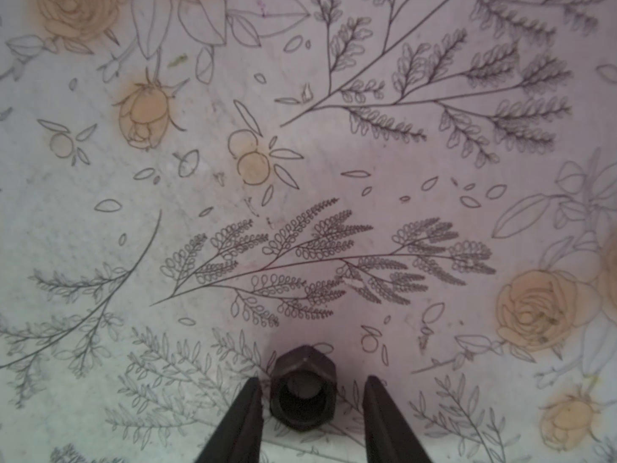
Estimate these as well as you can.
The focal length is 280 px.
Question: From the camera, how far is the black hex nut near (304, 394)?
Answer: ~3.8 inches

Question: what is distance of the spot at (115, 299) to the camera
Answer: ~3.9 inches

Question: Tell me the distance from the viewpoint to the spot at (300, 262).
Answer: ~3.8 inches

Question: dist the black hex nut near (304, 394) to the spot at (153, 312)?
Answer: ~2.3 inches

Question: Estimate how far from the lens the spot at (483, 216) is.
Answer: ~3.6 inches

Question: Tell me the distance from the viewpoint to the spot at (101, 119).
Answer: ~3.7 inches

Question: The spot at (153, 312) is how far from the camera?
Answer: ~3.9 inches

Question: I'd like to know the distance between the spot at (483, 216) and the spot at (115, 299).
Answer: ~5.0 inches

